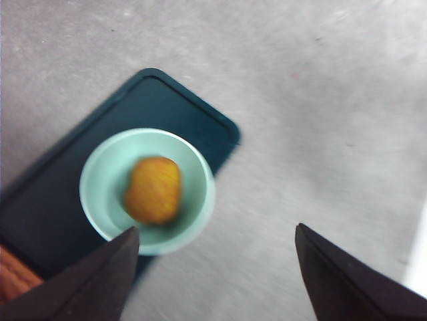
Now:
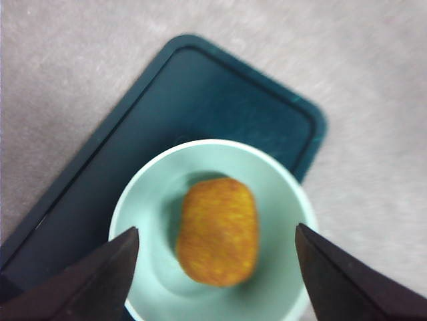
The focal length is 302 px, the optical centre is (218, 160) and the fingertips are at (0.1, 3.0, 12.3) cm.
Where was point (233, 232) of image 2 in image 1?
[162, 186]
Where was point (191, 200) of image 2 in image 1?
[138, 168]
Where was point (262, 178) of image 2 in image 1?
[187, 159]
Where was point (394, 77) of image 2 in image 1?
[293, 112]
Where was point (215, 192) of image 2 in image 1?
[154, 164]
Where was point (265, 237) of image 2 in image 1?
[185, 196]
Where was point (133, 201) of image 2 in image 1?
[99, 166]
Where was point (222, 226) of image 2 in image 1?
[155, 183]
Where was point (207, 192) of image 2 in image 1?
[149, 163]
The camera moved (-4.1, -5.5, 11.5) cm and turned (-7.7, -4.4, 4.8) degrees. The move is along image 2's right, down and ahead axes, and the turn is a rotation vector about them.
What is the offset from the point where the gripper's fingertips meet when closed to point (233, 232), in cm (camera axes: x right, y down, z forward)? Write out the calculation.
Match in image 1: (162, 186)
Lens distortion: small
Corrected for the turn = (162, 186) rotated by (7.7, 4.4, -4.8) degrees = (186, 149)
Shift in y = 149 - 232 = -83 px
Pixels from centre = 149 - 160 = -11 px
Depth = (focal length · move down - pixels from centre · move ahead) / shift = (302 · (-5.5) - (-11) · 11.5) / (-83) = (-1661 - (-126.5)) / (-83) = -1534.5 / (-83) = 18.5 cm
Right of the camera = (x - centre x) · depth / focal length = (233 - 218) · 18.5 / 302 = 0.9 cm
Down from the camera = (y - centre y) · depth / focal length = (232 - 160) · 18.5 / 302 = 4.4 cm
Offset = (right, down, depth) - fingertips = (0.9, 4.4, 18.5) - (0.1, 3.0, 12.3) = (0.8, 1.4, 6.2) cm
Between the fingers? no
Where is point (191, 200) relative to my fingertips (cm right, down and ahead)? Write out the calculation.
Match in image 1: (138, 168)
Lens distortion: small
Corrected for the turn = (138, 168) rotated by (7.7, 4.4, -4.8) degrees = (161, 133)
Shift in y = 133 - 200 = -67 px
Pixels from centre = 133 - 160 = -27 px
Depth = (focal length · move down - pixels from centre · move ahead) / shift = (302 · (-5.5) - (-27) · 11.5) / (-67) = (-1661 - (-310.5)) / (-67) = -1350.5 / (-67) = 20.2 cm
Right of the camera = (x - centre x) · depth / focal length = (191 - 218) · 20.2 / 302 = -1.8 cm
Down from the camera = (y - centre y) · depth / focal length = (200 - 160) · 20.2 / 302 = 2.7 cm
Offset = (right, down, depth) - fingertips = (-1.8, 2.7, 20.2) - (0.1, 3.0, 12.3) = (-1.9, -0.3, 7.9) cm
Between the fingers? no
